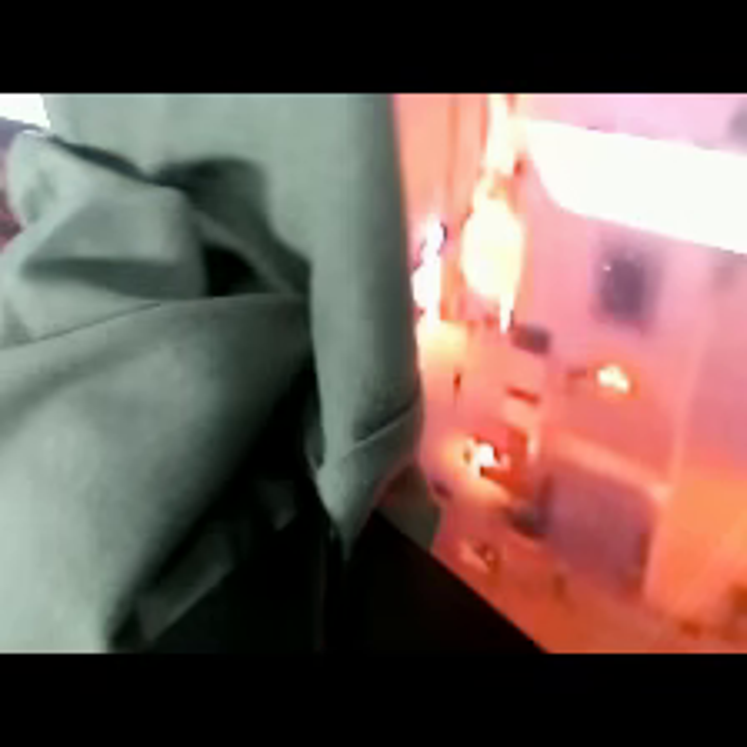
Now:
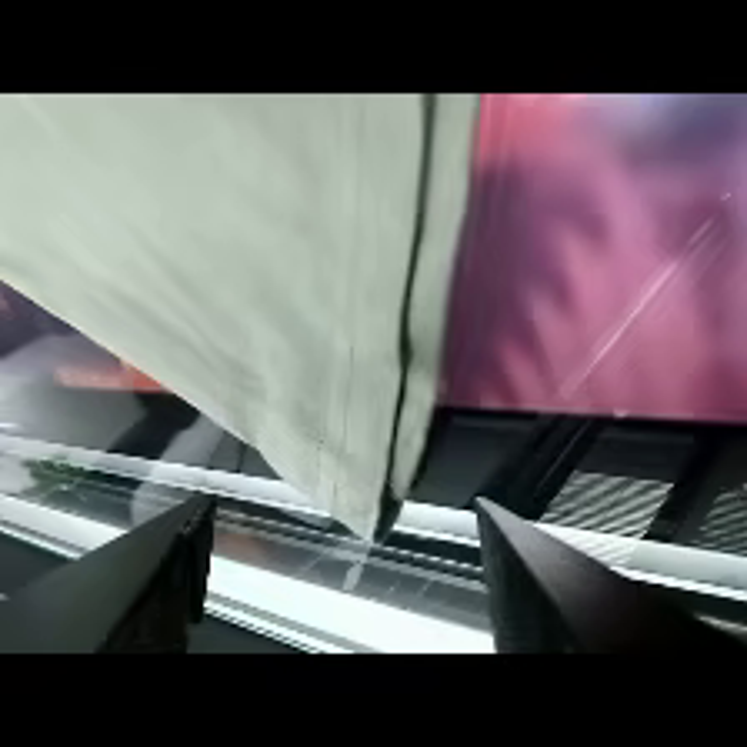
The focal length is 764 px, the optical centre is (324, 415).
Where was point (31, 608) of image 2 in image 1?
on the gripper
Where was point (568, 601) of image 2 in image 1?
on the gripper
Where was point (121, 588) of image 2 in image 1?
on the gripper
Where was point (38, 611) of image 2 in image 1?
on the gripper
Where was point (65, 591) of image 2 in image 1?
on the gripper
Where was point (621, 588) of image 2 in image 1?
on the gripper
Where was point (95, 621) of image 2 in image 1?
on the gripper
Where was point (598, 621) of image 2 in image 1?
on the gripper
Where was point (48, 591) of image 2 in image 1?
on the gripper
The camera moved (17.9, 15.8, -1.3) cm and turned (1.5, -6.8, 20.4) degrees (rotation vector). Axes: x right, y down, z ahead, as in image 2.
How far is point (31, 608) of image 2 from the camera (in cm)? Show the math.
Match in image 1: it moves with the camera, so can't triangulate
Estimated depth: about 13.4 cm
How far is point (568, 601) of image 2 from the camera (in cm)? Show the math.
Match in image 1: it moves with the camera, so can't triangulate
Estimated depth: about 15.1 cm
